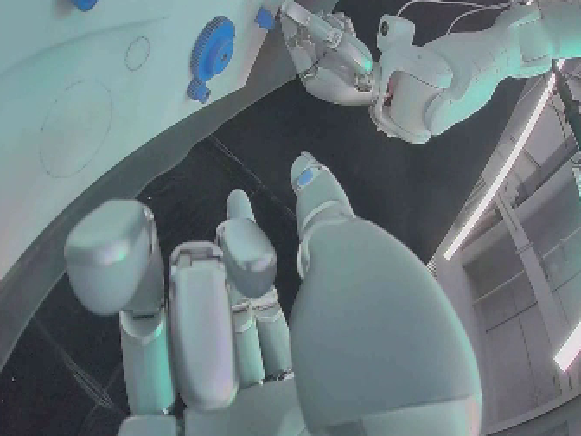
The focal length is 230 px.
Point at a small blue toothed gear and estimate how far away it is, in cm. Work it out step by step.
Position in the image: (213, 49)
Endpoints: (190, 95), (228, 19)
Size in the image = √((228 − 190)² + (95 − 19)²) = 85 px
True size ≈ 7.8 cm
Distance = focal length × true size ÷ size in the image = 230 × 7.8 ÷ 85 = 21.1 cm
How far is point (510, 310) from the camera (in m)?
1.969
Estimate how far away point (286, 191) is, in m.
1.085
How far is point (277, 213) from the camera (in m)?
1.017
